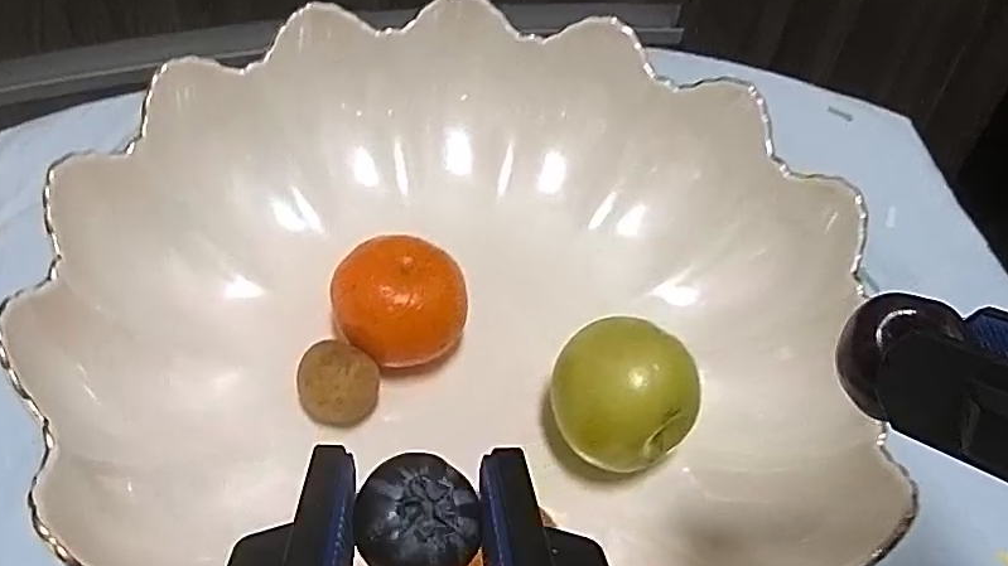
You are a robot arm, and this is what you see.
1. Scanning the image left to right, which of the green apple or the blueberry would the arm reach last?
the green apple
2. Suppose someone rolled the green apple directly at the blueberry. Would it head toward the left or right of the photo?
left
3. If a depth image from this camera shows near things brighter, would the green apple appear brighter than the blueberry?
no
4. Comparing closeness to the camera, which of these claims is a mistake: the green apple is nearer or the blueberry is nearer?
the green apple is nearer
